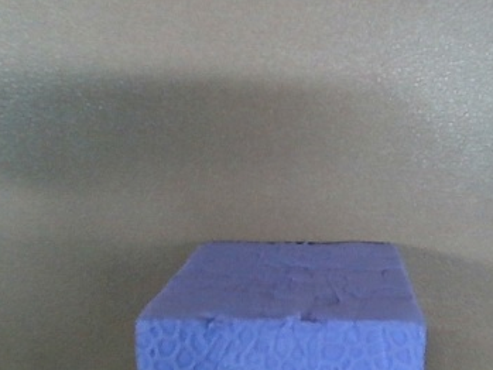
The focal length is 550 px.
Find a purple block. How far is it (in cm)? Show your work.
Position in the image: (267, 338)
Endpoints: (137, 343), (424, 343)
Size in pixels = 424 - 137 = 287 px
True size ≈ 5.8 cm
Distance = focal length × true size / size in pixels = 550 × 5.8 / 287 = 11.1 cm
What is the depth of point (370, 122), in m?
0.163
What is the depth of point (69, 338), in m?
0.170
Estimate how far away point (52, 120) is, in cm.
16.2
